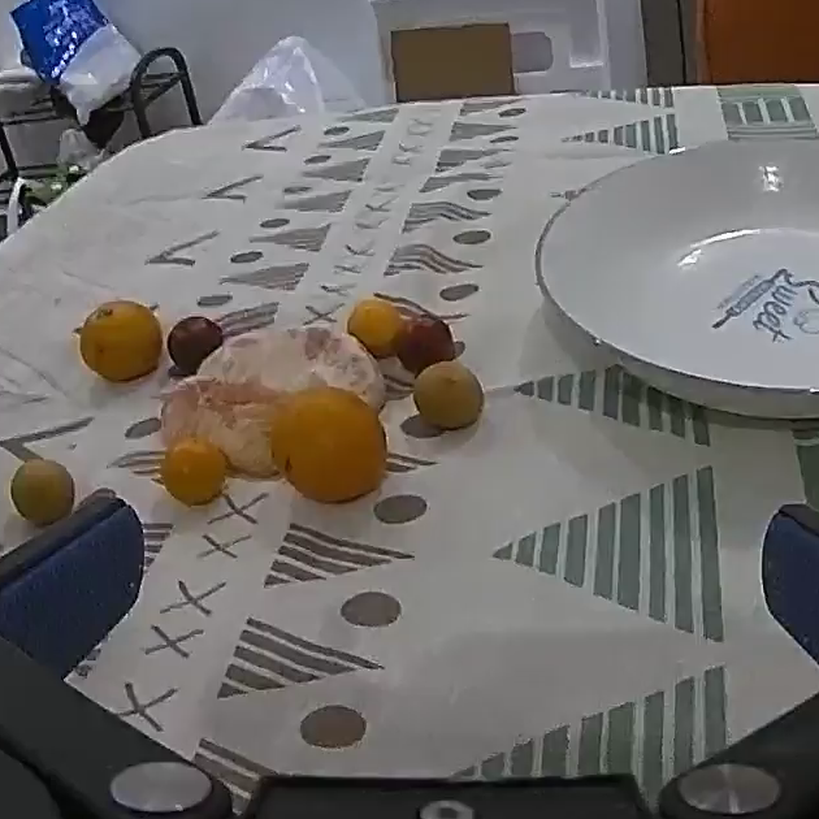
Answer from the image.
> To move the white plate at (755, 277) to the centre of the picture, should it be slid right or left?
Left
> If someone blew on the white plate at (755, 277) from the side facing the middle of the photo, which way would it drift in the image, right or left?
Right
